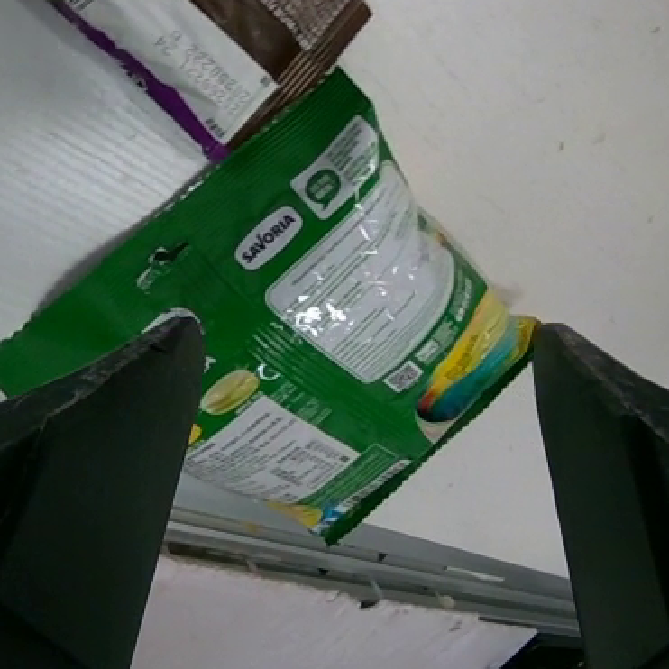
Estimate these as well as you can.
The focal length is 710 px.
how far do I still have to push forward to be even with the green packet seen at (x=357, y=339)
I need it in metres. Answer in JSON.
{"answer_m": 0.041}

